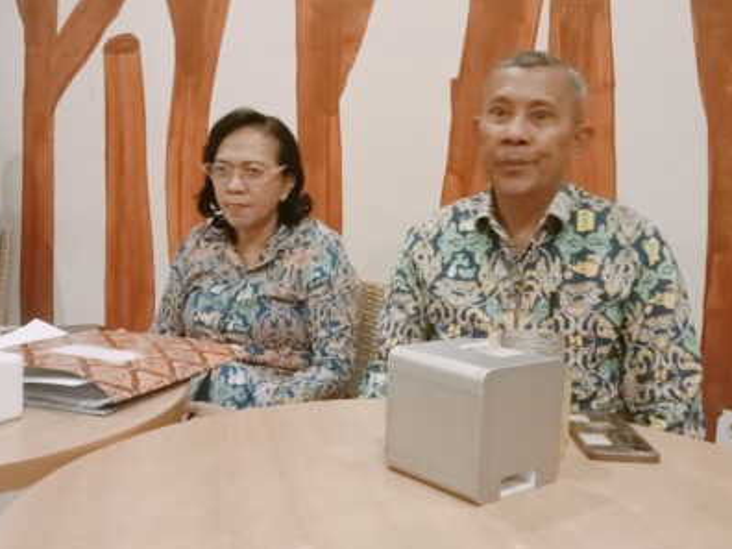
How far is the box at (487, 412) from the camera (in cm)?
90.9
